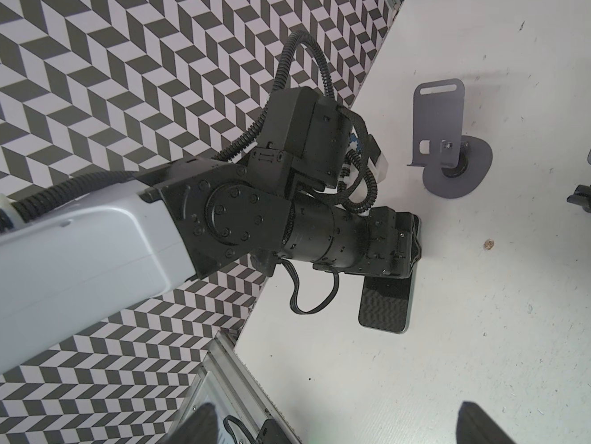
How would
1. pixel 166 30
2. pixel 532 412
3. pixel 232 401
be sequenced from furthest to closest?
1. pixel 232 401
2. pixel 166 30
3. pixel 532 412

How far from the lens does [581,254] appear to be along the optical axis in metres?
0.246

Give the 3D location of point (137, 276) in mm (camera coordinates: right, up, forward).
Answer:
(-82, -28, 165)

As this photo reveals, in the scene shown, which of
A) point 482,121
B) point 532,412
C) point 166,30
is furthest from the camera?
point 166,30

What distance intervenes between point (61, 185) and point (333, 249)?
0.190 m

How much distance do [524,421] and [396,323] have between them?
148 mm

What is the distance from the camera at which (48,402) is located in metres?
0.468

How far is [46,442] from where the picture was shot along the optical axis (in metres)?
0.482

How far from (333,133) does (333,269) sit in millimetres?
127

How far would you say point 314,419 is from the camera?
0.381 m

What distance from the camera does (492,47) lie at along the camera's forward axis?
39.1 centimetres

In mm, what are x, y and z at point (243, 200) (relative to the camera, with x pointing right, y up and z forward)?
(-31, 12, 195)

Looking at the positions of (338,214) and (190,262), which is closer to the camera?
(190,262)

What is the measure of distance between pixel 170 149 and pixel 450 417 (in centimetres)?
47.5

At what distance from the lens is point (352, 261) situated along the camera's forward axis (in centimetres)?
29.4

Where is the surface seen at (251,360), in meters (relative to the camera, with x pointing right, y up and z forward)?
(-0.074, -0.229, 0.508)

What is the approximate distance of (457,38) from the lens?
1.434ft

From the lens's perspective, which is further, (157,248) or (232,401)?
(232,401)

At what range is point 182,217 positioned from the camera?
0.582ft

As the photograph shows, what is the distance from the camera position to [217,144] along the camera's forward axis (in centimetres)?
49.5

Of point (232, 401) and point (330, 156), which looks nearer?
point (330, 156)

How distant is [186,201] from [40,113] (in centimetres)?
31.7

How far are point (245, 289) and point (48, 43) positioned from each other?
41.0 cm
